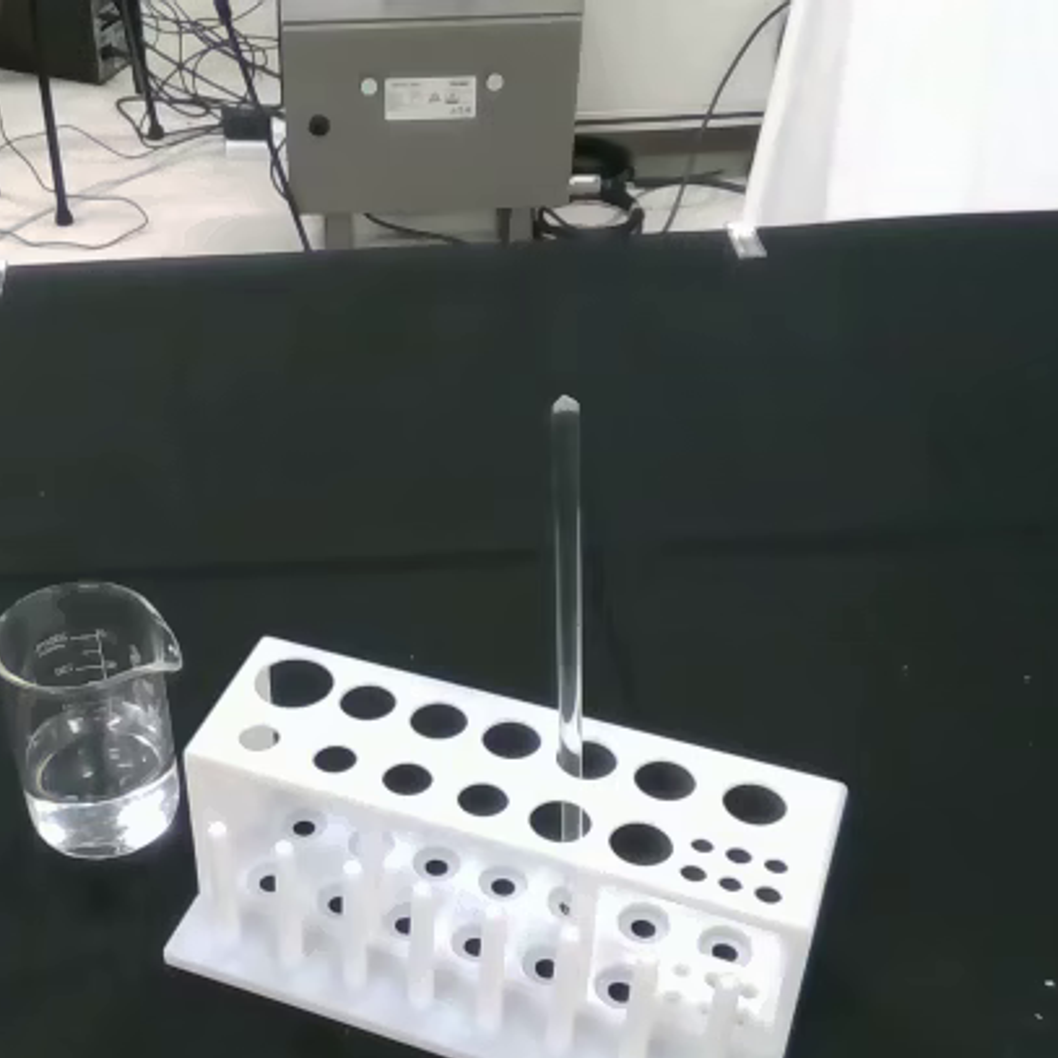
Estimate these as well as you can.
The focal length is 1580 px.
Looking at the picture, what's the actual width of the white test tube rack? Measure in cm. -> 13.2 centimeters
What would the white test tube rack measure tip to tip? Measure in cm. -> 22.6 centimeters
